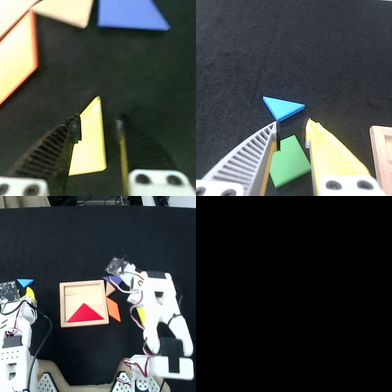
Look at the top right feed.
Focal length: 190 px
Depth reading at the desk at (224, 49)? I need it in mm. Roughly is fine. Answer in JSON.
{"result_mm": 223}
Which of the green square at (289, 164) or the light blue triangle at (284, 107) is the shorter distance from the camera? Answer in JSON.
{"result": "green square"}
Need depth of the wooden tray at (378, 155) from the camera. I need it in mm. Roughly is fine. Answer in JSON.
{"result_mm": 151}
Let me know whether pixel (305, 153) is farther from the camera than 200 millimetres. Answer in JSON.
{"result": false}
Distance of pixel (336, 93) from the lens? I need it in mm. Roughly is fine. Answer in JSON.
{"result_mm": 194}
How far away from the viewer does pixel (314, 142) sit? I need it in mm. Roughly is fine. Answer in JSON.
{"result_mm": 107}
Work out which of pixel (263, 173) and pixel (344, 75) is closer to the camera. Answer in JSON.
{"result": "pixel (263, 173)"}
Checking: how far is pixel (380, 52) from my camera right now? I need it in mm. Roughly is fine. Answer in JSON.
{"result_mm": 233}
